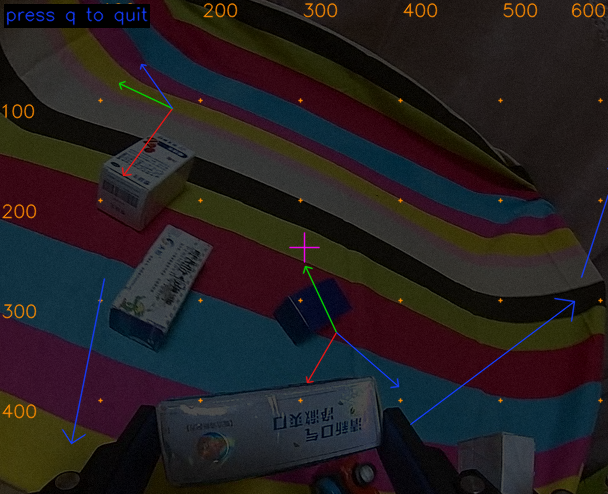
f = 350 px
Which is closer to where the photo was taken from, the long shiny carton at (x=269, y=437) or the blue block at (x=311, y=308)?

the long shiny carton

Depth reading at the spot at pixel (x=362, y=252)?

34.6 centimeters

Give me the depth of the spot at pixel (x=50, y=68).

27.5 centimeters

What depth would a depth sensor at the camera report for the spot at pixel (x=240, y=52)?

48.9 centimeters

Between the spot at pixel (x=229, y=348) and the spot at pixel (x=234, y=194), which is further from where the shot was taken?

the spot at pixel (x=234, y=194)

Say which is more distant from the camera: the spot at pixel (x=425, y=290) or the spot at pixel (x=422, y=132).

the spot at pixel (x=422, y=132)

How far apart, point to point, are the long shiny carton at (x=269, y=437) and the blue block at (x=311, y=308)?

14.0 centimeters

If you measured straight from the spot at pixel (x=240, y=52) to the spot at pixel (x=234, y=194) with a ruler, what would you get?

32.2 centimeters

